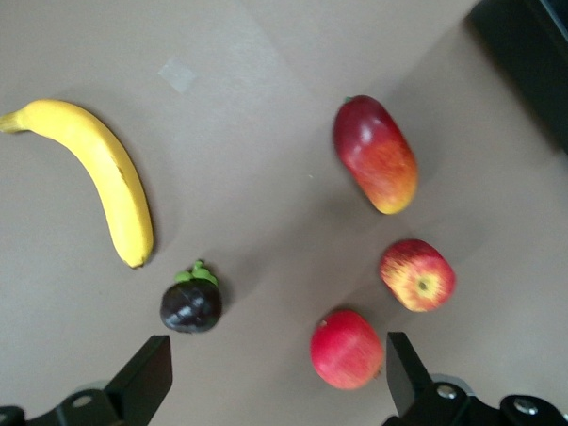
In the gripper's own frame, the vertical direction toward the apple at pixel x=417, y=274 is down.
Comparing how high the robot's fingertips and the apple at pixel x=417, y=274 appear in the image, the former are lower.
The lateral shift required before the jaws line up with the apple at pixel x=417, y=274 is 12.0 cm to the right.
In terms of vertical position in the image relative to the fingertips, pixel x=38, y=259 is further up.
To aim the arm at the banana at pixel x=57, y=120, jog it 21.3 cm to the left and 12.3 cm up.
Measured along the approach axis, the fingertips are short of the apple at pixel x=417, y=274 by 18.9 cm.
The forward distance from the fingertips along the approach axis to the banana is 17.4 cm.
